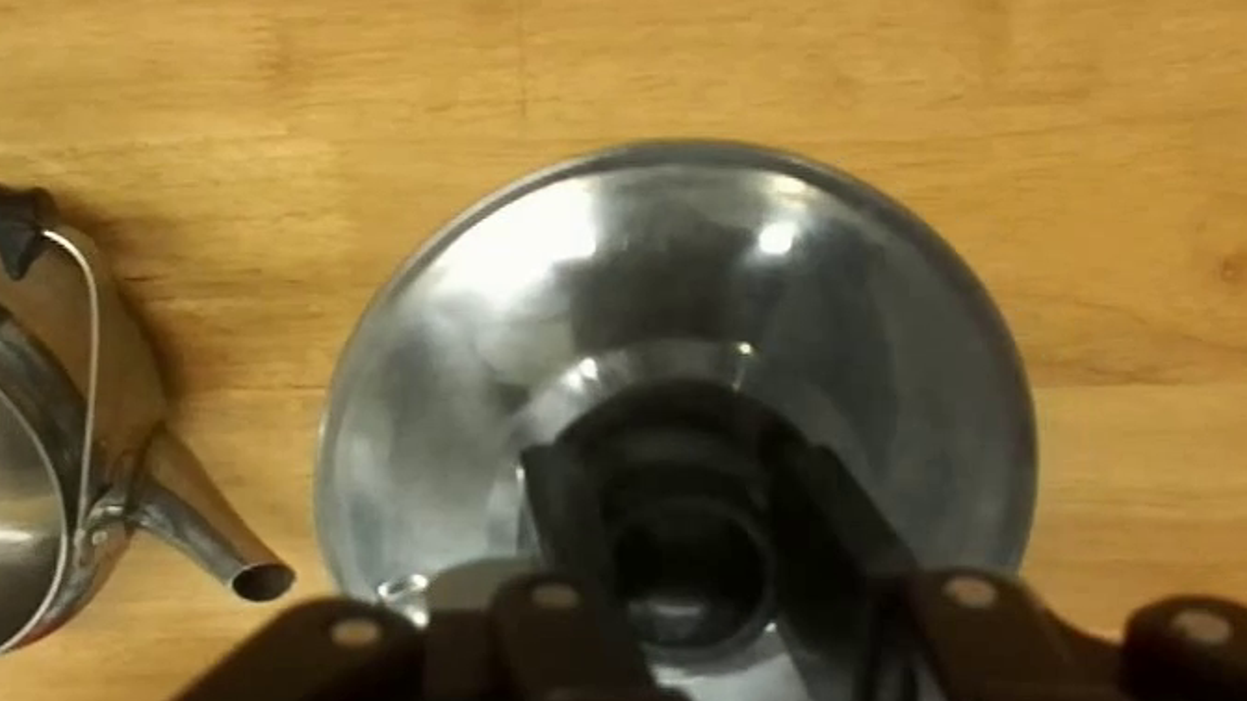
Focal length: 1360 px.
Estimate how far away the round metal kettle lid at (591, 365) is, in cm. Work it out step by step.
Physical size ≈ 8.8 cm
Opposite edges: (334, 376), (1013, 348)
Size in pixels = sqrt((1013 - 334)^2 + (376 - 348)^2) = 680 px
Depth = focal length * physical size / size in pixels = 1360 * 8.8 / 680 = 17.6 cm
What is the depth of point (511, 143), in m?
0.359
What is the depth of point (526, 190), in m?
0.173
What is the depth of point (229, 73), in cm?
35.9
